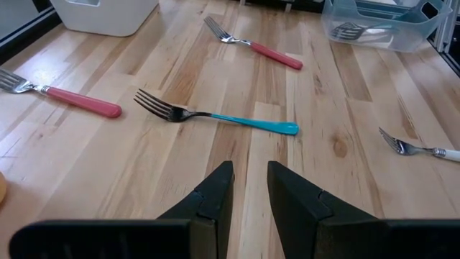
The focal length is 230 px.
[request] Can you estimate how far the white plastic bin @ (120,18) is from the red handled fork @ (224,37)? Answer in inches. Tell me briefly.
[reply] Somewhere around 6.9 inches.
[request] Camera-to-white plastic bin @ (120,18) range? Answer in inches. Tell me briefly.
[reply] Its depth is about 14.8 inches.
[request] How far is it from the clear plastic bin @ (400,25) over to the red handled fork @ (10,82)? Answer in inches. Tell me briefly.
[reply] ~24.9 inches
